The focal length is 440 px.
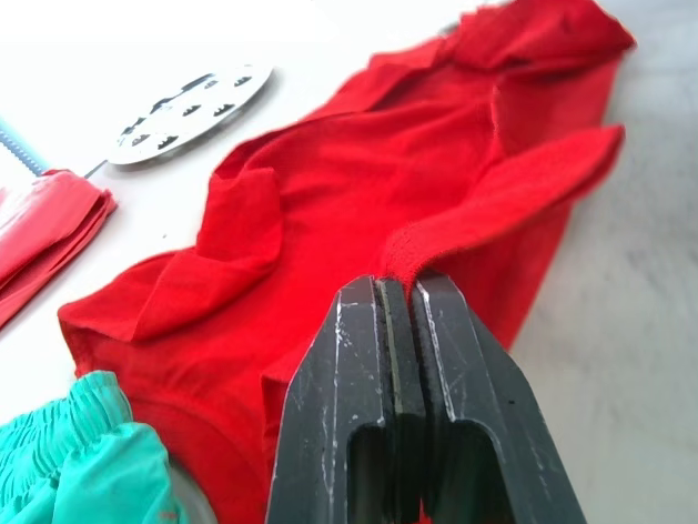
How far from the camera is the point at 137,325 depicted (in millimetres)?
218

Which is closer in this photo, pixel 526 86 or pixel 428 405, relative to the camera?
pixel 428 405

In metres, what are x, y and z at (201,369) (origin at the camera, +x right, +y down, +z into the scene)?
(-0.068, 0.049, 0.200)

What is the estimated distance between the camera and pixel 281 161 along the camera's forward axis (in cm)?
29.4

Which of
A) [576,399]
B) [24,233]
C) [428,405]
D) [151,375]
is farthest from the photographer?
[24,233]

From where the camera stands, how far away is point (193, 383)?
0.20 metres

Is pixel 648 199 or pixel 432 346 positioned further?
pixel 648 199

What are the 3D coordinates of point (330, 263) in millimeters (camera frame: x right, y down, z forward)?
(-9, 1, 218)

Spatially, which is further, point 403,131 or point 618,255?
point 403,131

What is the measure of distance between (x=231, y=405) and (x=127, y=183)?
13.48 inches

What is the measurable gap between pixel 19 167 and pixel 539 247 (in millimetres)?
735

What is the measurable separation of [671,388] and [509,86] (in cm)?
18.5

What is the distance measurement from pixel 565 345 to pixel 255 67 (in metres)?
0.48

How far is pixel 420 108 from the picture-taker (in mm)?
278

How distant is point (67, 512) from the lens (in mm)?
125

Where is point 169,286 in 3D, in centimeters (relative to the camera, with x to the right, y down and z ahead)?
(-9.3, 1.3, 22.5)

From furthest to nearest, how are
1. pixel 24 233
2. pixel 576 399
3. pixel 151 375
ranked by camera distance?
pixel 24 233
pixel 151 375
pixel 576 399

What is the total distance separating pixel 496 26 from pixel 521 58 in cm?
3.4

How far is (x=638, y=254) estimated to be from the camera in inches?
5.85

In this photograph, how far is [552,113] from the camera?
22.3 centimetres

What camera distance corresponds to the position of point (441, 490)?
0.06 metres

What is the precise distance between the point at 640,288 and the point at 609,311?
0.01 meters

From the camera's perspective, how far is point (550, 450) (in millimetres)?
54
